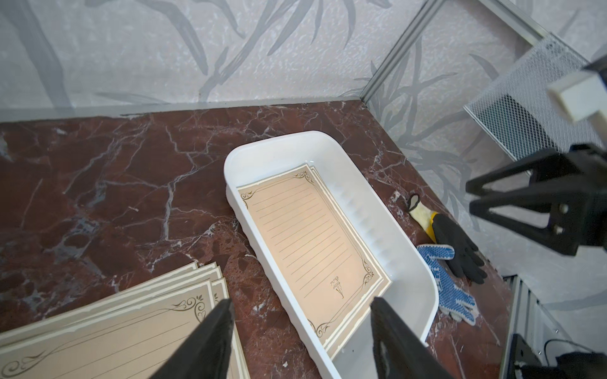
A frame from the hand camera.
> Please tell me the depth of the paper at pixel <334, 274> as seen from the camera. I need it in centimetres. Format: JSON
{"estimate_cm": 35.7}
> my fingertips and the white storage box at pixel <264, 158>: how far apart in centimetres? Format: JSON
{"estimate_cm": 29.1}
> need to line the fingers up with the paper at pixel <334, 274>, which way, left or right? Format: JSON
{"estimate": "right"}
